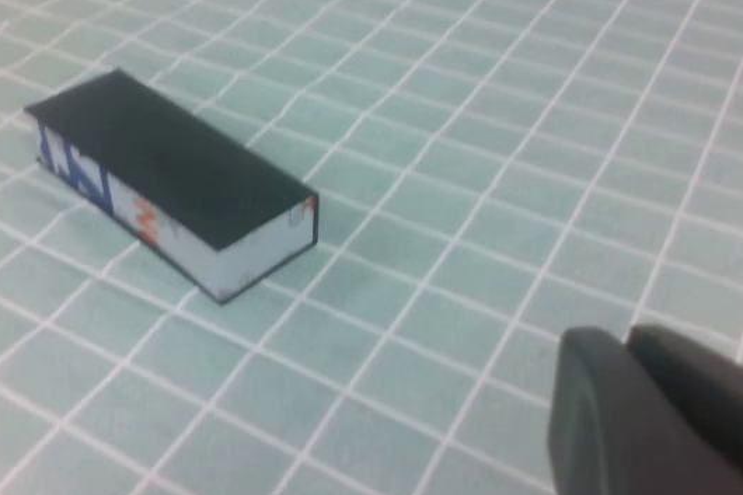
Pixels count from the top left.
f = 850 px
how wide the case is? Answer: About 7.4 cm
